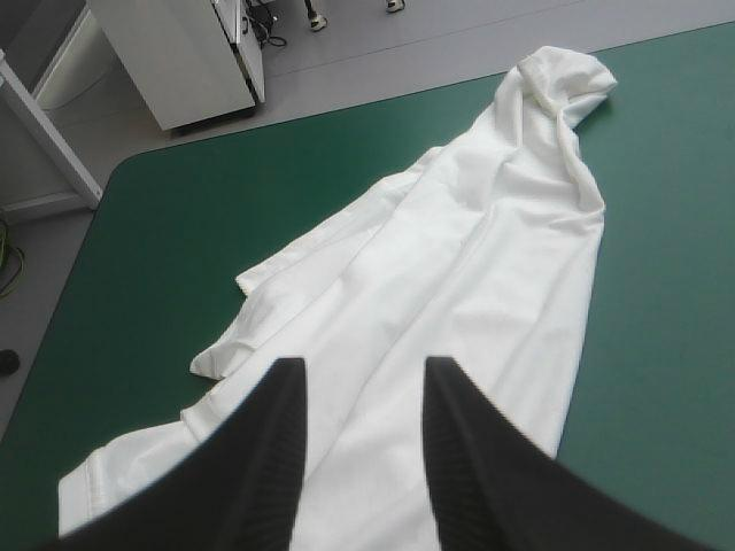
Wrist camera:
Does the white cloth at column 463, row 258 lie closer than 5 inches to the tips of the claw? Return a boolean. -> false
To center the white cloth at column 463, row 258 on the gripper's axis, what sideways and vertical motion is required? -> 3.1 inches to the right, 3.5 inches down
